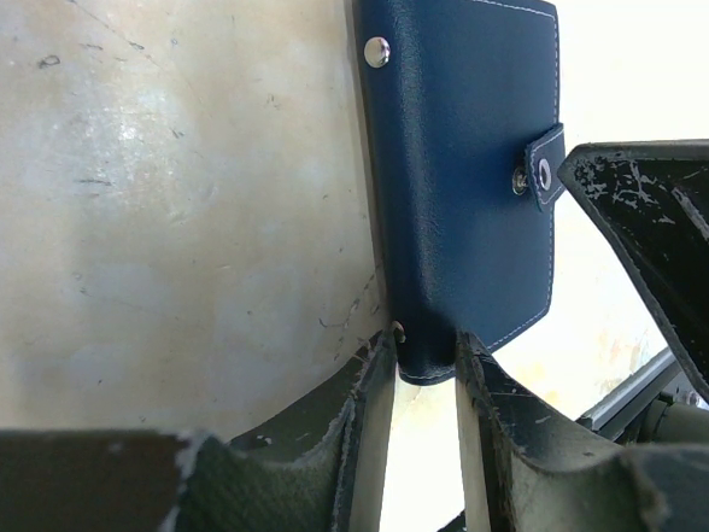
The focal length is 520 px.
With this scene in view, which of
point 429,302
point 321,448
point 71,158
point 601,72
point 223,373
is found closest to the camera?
point 321,448

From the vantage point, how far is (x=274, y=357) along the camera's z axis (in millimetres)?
129

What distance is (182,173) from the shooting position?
0.107 m

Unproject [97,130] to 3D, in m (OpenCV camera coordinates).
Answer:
(-0.044, -0.023, 0.096)

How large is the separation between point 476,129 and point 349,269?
0.053 m

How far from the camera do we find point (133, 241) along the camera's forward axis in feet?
0.339

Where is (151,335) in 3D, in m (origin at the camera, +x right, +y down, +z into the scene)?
(-0.040, 0.014, 0.108)

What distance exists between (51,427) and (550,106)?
15.8cm

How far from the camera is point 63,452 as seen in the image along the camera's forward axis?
0.037 meters

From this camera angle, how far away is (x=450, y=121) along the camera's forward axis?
13.7 centimetres

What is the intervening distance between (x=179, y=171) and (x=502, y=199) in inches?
3.70

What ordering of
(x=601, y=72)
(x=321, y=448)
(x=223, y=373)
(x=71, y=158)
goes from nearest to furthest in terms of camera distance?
(x=321, y=448)
(x=71, y=158)
(x=223, y=373)
(x=601, y=72)

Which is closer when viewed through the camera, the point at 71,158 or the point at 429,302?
the point at 71,158

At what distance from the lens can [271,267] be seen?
124 millimetres

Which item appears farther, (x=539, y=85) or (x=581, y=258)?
(x=581, y=258)

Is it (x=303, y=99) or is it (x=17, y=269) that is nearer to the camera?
(x=17, y=269)

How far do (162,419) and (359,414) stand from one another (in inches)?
1.64

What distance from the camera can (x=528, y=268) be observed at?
0.573 feet

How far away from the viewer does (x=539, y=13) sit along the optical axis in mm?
153

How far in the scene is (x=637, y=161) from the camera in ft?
0.428

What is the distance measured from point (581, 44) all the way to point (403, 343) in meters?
0.146

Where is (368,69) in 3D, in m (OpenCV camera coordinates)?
(0.004, -0.048, 0.127)

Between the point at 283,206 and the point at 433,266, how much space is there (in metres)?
0.045
